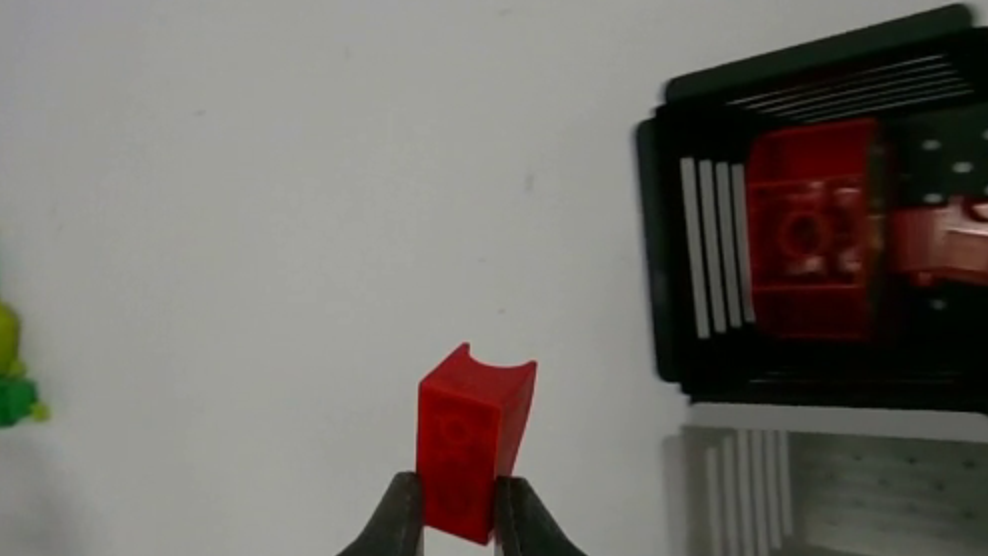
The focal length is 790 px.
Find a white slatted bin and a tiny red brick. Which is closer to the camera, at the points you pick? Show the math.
White slatted bin: at (815, 531), depth: about 29.1 cm
Tiny red brick: at (473, 405), depth: about 13.6 cm
Compare the depths: 13.6 < 29.1
Closer to the camera: tiny red brick
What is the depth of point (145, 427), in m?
0.603
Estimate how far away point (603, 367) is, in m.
0.344
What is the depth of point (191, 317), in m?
0.539
